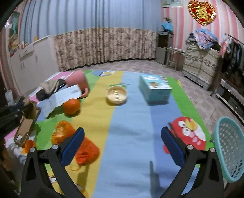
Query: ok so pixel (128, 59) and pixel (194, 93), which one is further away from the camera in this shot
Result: Pixel (128, 59)
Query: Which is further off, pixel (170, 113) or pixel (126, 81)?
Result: Pixel (126, 81)
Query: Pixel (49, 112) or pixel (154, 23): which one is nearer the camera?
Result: Pixel (49, 112)
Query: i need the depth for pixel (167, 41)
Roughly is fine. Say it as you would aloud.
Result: Two hundred centimetres
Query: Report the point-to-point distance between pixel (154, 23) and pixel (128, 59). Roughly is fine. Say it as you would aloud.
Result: One hundred forty-six centimetres
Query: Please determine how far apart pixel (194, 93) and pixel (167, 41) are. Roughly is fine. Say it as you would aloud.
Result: One hundred sixty-eight centimetres
